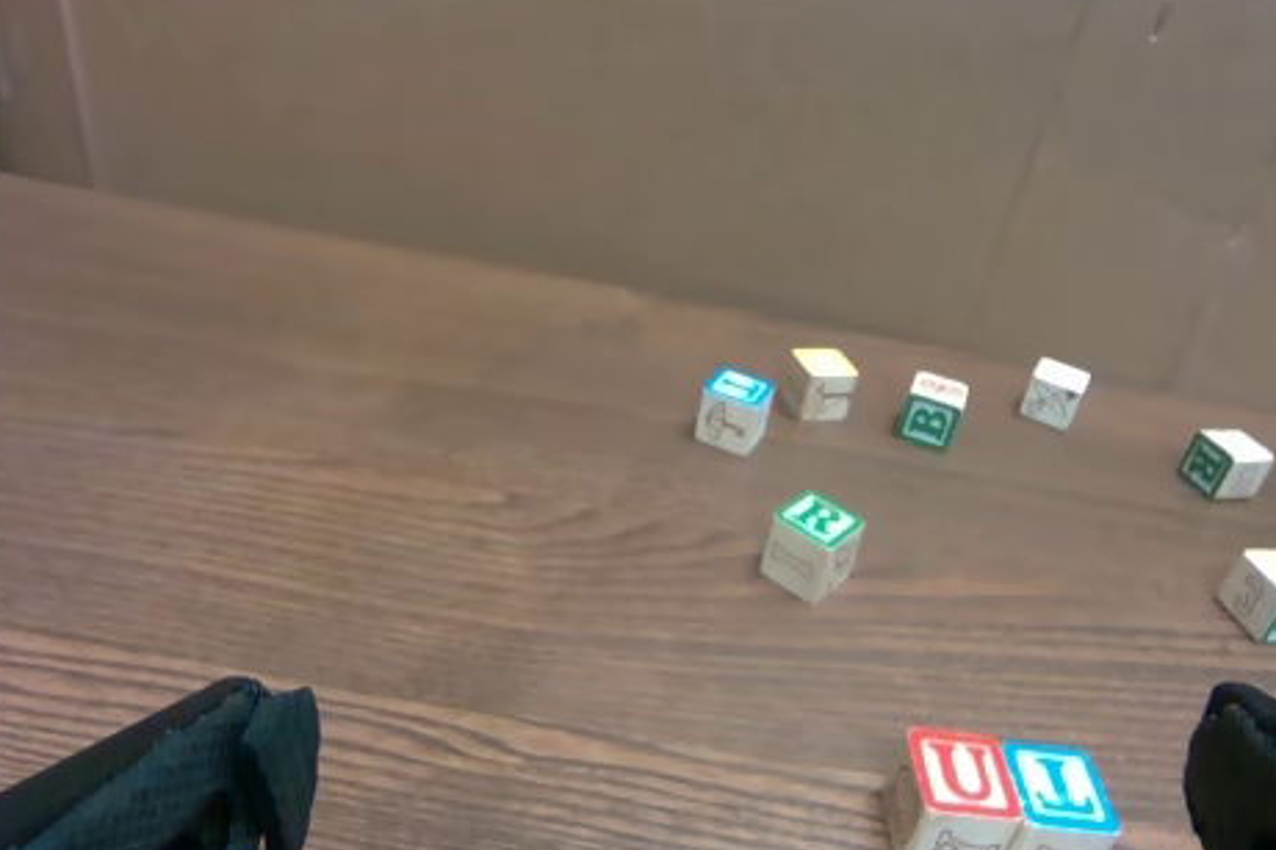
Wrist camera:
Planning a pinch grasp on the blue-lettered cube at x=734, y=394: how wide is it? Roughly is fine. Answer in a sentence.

The blue-lettered cube at x=734, y=394 measures 3 cm across.

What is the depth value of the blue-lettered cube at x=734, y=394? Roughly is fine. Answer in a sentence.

The blue-lettered cube at x=734, y=394 is at a depth of 45 cm.

